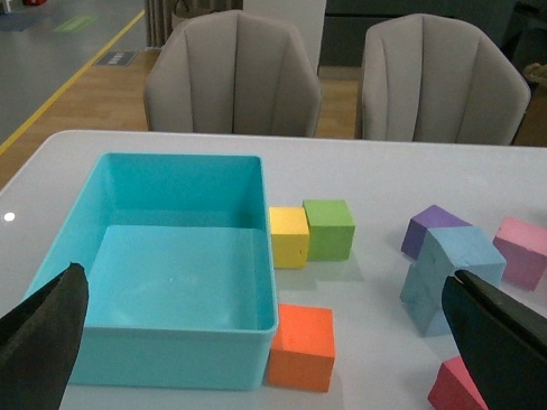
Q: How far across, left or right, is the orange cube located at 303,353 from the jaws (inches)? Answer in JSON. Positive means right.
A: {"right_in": 2.6}
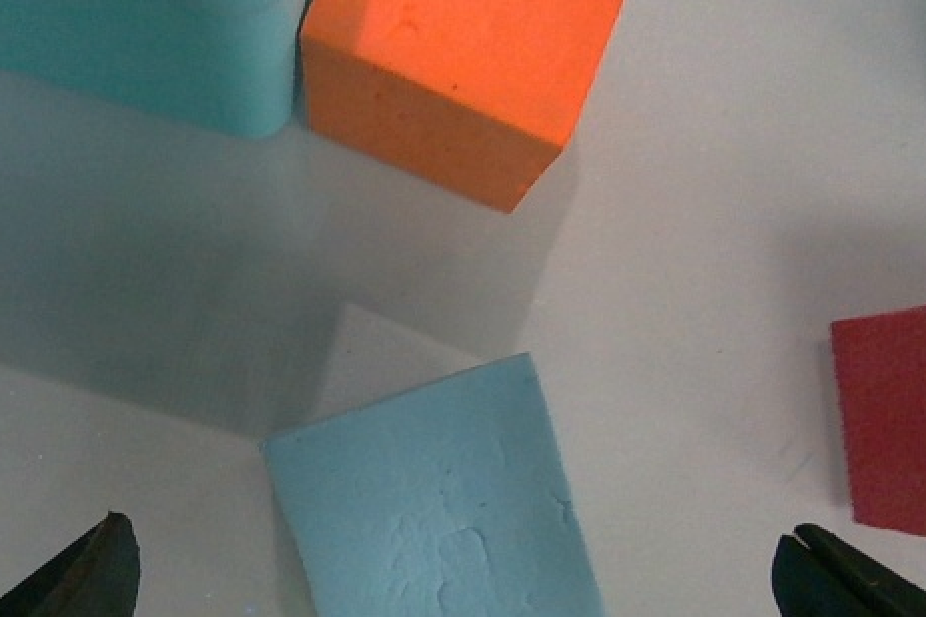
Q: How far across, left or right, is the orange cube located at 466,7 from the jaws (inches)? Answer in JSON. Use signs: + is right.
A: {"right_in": 0.4}
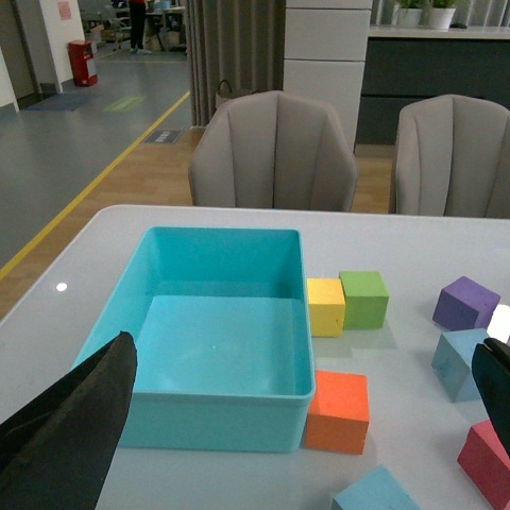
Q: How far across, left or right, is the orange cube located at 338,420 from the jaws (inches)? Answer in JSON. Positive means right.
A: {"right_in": 2.6}
